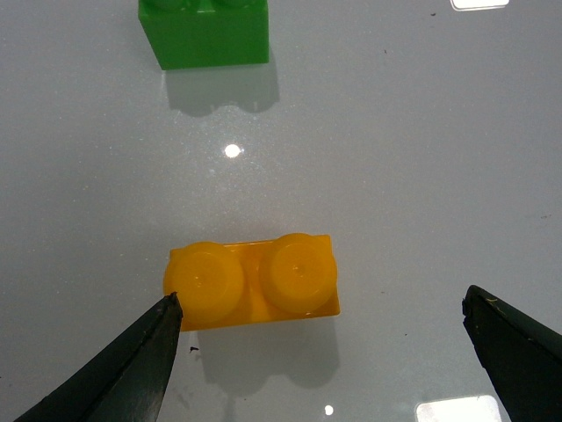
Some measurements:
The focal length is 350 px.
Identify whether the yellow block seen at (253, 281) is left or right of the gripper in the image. left
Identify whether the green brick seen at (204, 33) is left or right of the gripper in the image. left
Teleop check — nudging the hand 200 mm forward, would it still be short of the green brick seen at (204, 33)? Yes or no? no
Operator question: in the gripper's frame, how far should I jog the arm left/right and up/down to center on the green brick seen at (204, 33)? left by 49 mm, up by 61 mm
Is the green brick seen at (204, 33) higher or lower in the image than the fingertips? higher
